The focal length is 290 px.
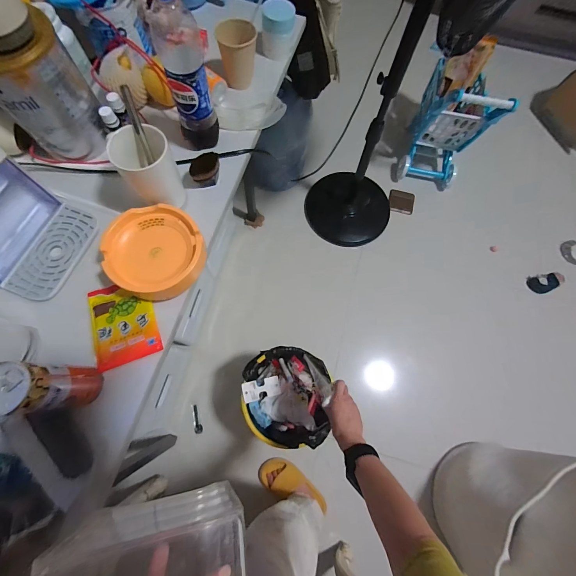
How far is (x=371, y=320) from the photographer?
1751 millimetres

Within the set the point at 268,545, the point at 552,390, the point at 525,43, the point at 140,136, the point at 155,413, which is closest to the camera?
the point at 140,136

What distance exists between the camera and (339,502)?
1.035 m

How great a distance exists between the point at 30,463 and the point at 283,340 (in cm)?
95.9

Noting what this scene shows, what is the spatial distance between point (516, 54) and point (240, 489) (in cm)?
217.9

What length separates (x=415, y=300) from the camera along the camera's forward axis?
63.23 inches

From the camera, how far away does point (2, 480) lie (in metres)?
0.342

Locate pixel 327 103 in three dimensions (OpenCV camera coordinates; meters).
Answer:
(0.157, -0.738, 1.148)

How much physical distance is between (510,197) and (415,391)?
1213 millimetres

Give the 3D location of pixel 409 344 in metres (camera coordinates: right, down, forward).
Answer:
(0.697, 0.324, 1.640)

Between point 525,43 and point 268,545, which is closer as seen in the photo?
point 268,545

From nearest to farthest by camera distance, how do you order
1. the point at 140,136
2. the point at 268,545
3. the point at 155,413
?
the point at 140,136 < the point at 268,545 < the point at 155,413

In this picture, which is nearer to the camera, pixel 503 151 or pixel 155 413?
pixel 155 413

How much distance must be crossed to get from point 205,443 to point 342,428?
64.3 centimetres

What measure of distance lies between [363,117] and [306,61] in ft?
0.927

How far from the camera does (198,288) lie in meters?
1.016

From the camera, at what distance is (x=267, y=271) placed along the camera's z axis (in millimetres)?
1272

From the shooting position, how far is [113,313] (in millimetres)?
419

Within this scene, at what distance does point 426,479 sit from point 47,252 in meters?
1.289

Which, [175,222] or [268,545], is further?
[268,545]

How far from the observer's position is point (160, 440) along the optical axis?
0.925 metres

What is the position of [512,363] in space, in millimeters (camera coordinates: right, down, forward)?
(1009, 338, 1291)

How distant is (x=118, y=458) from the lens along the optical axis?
375mm
